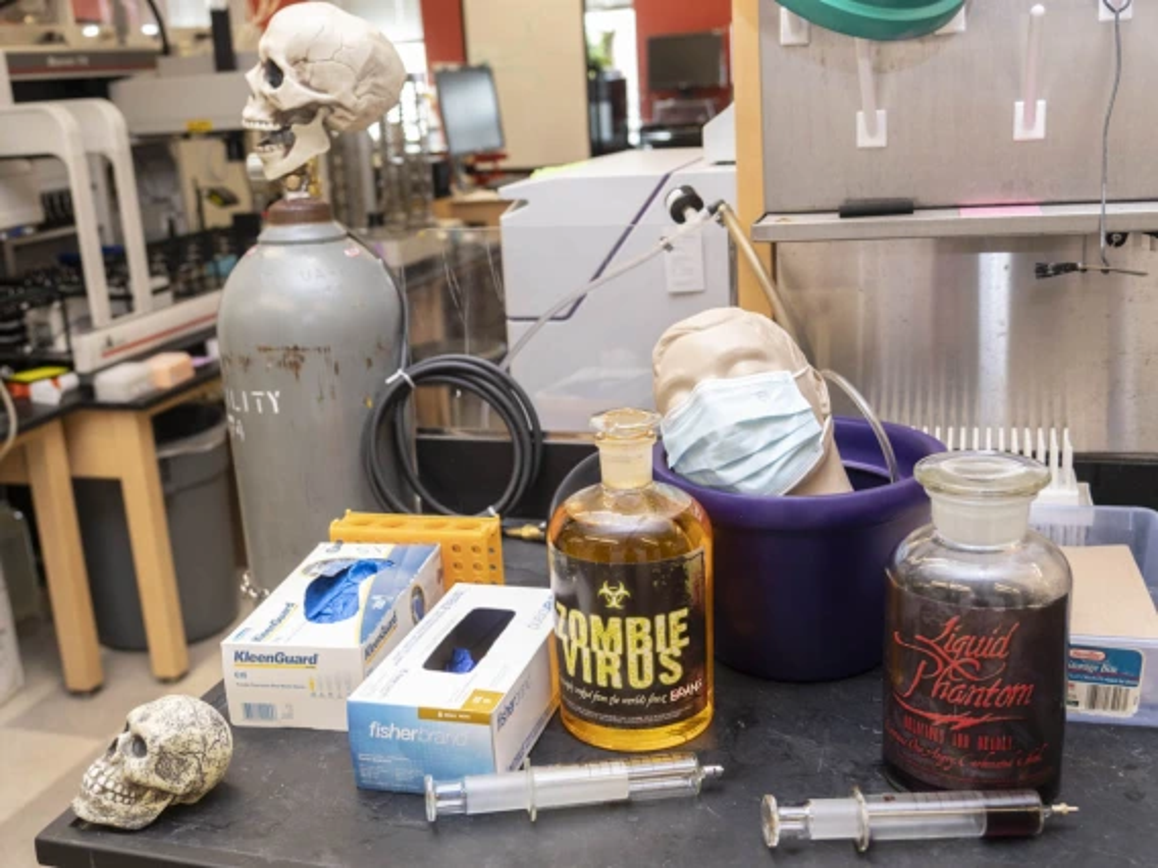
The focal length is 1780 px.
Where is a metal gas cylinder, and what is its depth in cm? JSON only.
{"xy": [304, 377], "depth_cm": 201.6}
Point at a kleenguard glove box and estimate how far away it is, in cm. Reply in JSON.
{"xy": [327, 632], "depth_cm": 150.5}
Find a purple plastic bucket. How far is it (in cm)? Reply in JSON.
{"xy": [812, 561], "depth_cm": 148.4}
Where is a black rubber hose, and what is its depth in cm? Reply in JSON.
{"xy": [400, 432], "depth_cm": 205.4}
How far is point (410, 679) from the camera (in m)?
1.43
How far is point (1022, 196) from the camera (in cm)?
188.3
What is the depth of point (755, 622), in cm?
153.4
